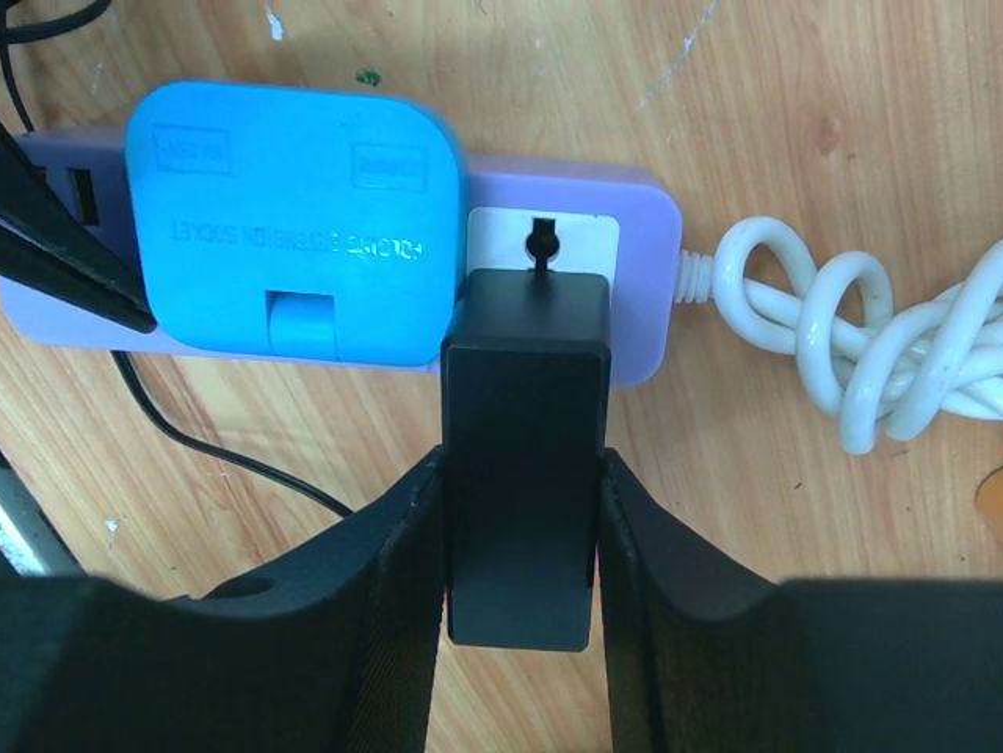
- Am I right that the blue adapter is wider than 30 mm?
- Yes.
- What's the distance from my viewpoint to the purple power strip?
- Estimated at 145 mm.
